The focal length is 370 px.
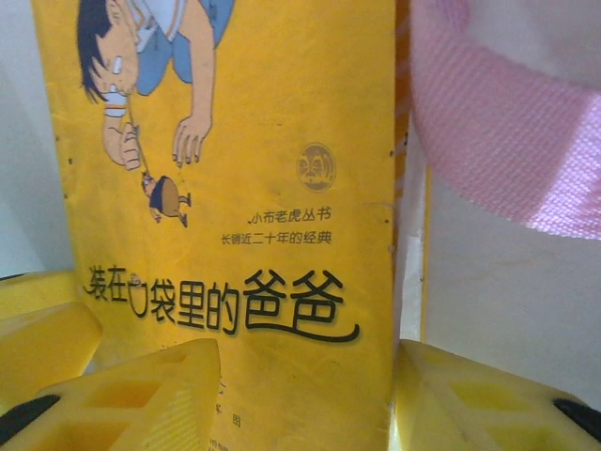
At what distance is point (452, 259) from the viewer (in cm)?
9.1

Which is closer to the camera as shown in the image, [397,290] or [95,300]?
[397,290]

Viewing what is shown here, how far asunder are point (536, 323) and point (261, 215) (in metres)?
0.07

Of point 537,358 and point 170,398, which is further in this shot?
point 537,358

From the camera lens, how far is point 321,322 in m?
0.09

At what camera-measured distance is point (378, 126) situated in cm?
7.3

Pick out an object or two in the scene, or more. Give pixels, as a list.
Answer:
- pink strap (507, 132)

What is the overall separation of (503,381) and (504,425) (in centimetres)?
1.4

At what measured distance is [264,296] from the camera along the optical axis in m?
0.10

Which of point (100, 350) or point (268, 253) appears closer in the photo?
point (268, 253)

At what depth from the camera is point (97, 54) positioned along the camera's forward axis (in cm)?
11.8

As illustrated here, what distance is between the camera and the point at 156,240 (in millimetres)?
119

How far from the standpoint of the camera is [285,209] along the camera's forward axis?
0.09 meters

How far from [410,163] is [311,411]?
0.07 meters

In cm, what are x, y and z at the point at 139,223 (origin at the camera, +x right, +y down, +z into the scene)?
(-5.3, 0.0, 12.2)

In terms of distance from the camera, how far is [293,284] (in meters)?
0.09

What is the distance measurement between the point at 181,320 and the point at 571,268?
0.11 m

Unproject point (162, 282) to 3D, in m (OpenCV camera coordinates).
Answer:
(-0.044, 0.019, 0.121)
